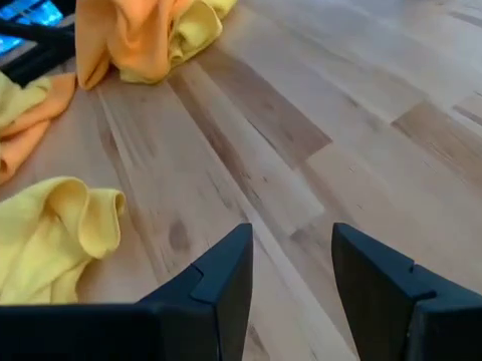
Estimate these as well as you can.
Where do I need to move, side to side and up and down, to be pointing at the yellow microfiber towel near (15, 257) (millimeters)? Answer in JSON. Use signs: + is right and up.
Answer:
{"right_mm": -220, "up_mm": -99}
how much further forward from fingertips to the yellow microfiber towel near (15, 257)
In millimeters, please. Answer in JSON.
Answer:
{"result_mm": 135}
